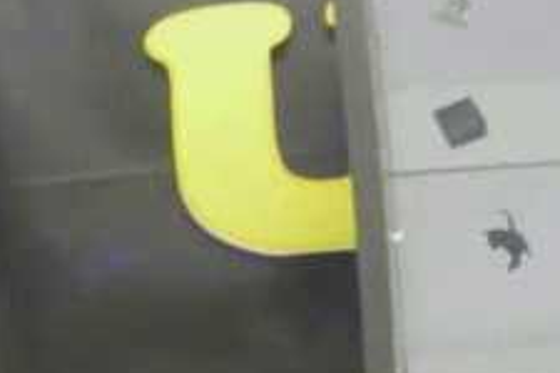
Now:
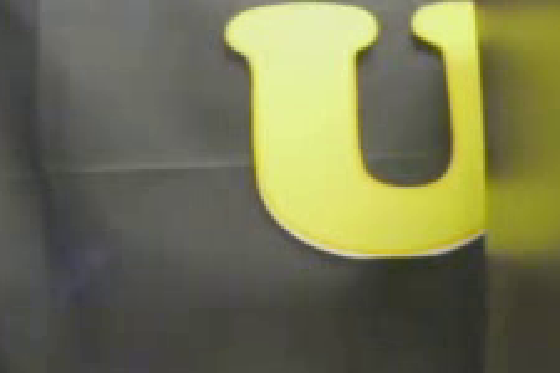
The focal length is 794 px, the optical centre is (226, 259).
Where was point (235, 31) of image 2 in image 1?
[153, 39]
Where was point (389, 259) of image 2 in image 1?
[308, 255]
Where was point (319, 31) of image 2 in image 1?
[234, 30]
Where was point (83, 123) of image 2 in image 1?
[19, 140]
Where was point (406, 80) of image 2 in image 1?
[320, 72]
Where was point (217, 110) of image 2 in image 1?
[141, 117]
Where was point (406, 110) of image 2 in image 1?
[321, 102]
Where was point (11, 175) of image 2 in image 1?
out of view
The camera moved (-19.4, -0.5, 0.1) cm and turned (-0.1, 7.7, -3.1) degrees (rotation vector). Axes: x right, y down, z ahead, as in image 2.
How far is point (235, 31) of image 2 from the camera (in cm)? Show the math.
Match in image 1: (153, 39)
Lens distortion: too large to triangulate
Estimated depth ≈ 85.4 cm
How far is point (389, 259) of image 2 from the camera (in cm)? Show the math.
Match in image 1: (308, 255)
Lens distortion: small
Without the rotation = (308, 255) rotated by (0.1, -7.7, 3.1) degrees = (201, 255)
Disparity in x = 201 − 389 = -188 px
Pixels from centre = 201 − 226 = -25 px
Depth = (focal length × move right − pixels from centre × move ahead) / disparity = (794 × (-19.4) − (-25) × 0.1) / (-188) = (-15403.6 − (-2.5)) / (-188) = -15401.1 / (-188) = 81.9 cm
